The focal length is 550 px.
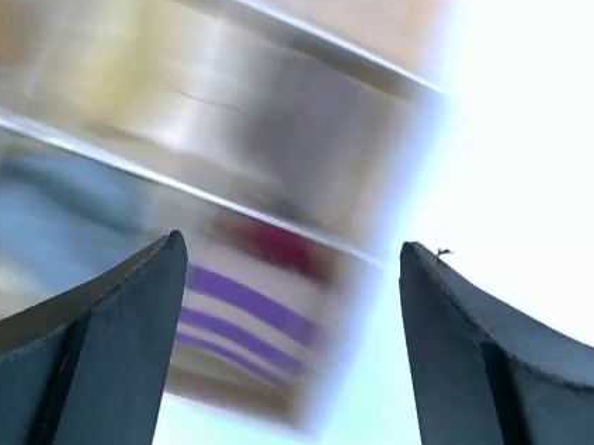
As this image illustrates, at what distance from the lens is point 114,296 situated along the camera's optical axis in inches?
3.97

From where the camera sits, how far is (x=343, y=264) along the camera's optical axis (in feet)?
1.128

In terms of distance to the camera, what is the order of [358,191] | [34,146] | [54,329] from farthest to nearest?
[358,191] > [34,146] > [54,329]

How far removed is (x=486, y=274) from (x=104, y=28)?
11.70 inches

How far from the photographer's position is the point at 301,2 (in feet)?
1.093

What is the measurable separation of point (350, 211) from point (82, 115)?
166 mm

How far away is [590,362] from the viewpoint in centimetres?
7.2

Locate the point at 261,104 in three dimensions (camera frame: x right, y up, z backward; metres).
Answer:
(-0.021, 0.071, -0.328)

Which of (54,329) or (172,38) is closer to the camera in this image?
(54,329)

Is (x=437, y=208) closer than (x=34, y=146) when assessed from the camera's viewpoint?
No

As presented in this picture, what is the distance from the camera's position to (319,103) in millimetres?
336

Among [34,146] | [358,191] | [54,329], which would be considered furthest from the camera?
[358,191]

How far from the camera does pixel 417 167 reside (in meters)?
0.371

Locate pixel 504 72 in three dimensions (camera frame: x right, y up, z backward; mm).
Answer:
(147, 106, -377)

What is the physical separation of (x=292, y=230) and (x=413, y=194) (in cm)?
9.5

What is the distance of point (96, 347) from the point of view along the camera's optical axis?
9.2cm

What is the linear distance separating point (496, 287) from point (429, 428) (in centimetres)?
30.0

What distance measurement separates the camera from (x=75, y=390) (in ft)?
0.279

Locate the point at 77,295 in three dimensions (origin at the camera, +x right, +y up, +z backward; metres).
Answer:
(-0.040, -0.013, -0.103)

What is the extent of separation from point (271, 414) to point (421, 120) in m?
0.219

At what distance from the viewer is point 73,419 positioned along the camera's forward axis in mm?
85

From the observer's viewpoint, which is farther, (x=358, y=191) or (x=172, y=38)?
(x=358, y=191)

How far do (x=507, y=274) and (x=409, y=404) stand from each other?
116 mm
